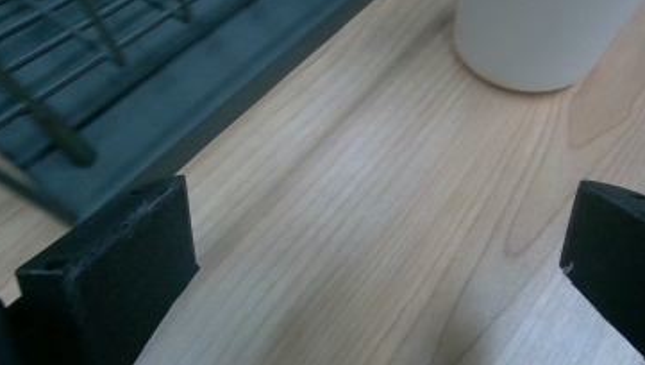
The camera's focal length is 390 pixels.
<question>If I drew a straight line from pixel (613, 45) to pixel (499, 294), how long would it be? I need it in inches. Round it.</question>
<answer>6</answer>
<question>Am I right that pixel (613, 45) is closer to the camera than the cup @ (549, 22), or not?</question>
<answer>no</answer>
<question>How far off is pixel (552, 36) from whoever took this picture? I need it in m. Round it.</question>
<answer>0.14</answer>
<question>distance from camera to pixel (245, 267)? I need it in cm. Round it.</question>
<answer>14</answer>
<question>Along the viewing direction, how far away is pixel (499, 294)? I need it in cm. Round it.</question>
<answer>12</answer>
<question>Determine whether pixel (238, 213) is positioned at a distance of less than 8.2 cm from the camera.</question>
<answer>no</answer>
